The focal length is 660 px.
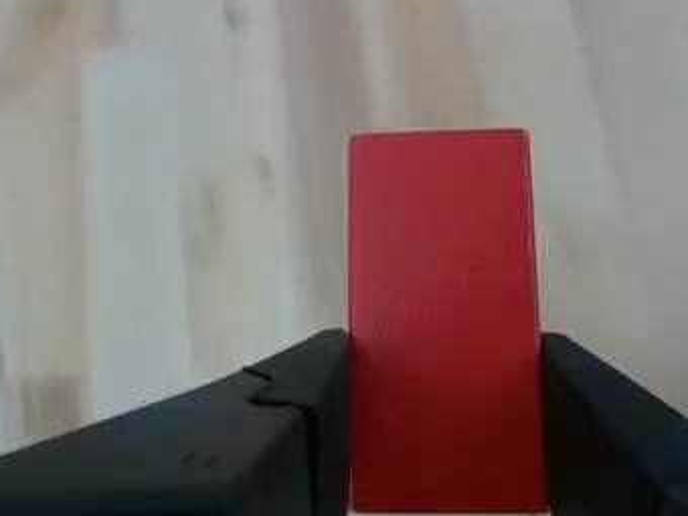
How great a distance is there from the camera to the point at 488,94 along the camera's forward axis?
0.865 ft

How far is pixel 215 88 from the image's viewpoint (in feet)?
0.949

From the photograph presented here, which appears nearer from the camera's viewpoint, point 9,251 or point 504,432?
point 504,432

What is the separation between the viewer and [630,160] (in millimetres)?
246

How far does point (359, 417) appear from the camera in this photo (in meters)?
0.102

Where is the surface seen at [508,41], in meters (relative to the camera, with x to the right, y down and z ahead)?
(0.068, -0.090, 0.267)

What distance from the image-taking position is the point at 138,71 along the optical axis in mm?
299

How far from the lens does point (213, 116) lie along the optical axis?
0.286 m

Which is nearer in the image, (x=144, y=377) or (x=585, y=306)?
(x=585, y=306)

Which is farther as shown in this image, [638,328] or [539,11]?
[539,11]

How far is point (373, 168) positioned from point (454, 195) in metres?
0.014

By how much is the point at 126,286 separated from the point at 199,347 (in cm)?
4.2

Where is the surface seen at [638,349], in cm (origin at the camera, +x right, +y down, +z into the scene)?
(10.6, 3.3, 23.1)

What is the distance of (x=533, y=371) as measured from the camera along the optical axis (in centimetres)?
9.8

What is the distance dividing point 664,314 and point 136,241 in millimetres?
210

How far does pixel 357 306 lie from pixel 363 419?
18 millimetres

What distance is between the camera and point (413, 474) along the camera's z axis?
0.325 feet
